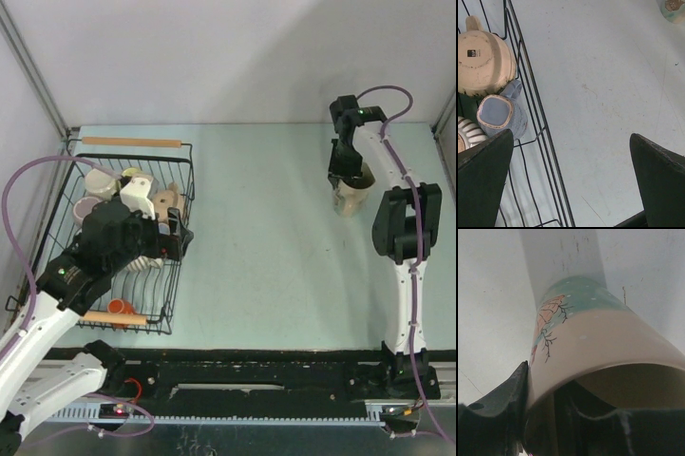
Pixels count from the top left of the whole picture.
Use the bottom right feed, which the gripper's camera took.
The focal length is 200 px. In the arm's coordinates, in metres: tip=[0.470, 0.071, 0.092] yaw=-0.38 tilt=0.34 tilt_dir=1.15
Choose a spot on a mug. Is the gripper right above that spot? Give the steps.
Mug: at (605, 343)
Spot straight below the gripper: (540, 365)
Gap right in the image ≈ 0.028 m
Gap up in the image ≈ 0.047 m
Image right, in the arm's axes = (cos(yaw), sin(yaw)) = (cos(-0.38), sin(-0.38)) = (0.929, -0.371)
Image up, in the arm's axes = (-sin(yaw), cos(yaw)) = (0.371, 0.929)
Move = gap right × image right + gap up × image up = 0.028 × (0.929, -0.371) + 0.047 × (0.371, 0.929) = (0.043, 0.033) m
New position = tip + move = (0.470, 0.071) + (0.043, 0.033) = (0.513, 0.104) m
Distance to move = √(0.043² + 0.033²) = 0.054 m
Lined up (within 0.02 m)? 0.054 ≥ 0.02, so no
